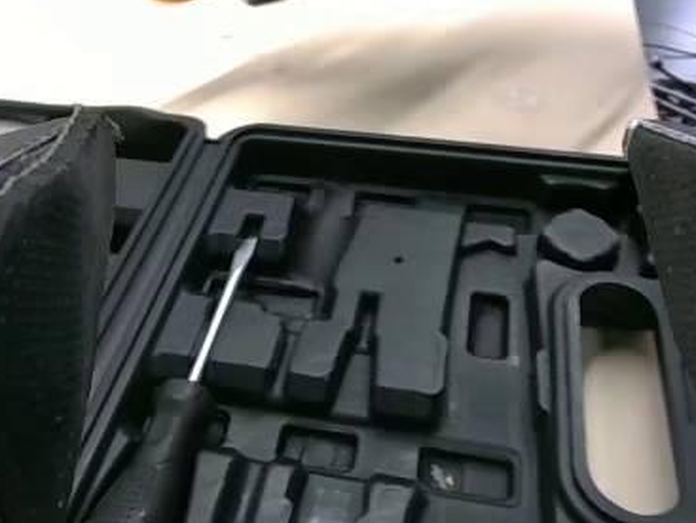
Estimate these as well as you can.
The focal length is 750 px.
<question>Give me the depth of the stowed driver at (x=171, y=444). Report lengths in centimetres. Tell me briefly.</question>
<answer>Looks like 22.3 cm.</answer>
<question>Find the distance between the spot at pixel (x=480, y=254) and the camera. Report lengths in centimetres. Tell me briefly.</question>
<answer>The depth is 29.3 cm.</answer>
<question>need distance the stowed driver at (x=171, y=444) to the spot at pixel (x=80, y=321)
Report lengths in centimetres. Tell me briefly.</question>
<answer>It comes to 15.4 cm.</answer>
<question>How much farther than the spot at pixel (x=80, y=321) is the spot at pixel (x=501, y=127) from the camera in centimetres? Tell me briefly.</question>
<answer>That's about 29.2 cm.</answer>
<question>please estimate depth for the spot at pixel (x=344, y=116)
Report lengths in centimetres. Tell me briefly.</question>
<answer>That's 38.3 cm.</answer>
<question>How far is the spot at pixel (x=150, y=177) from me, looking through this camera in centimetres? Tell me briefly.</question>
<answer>The depth is 30.7 cm.</answer>
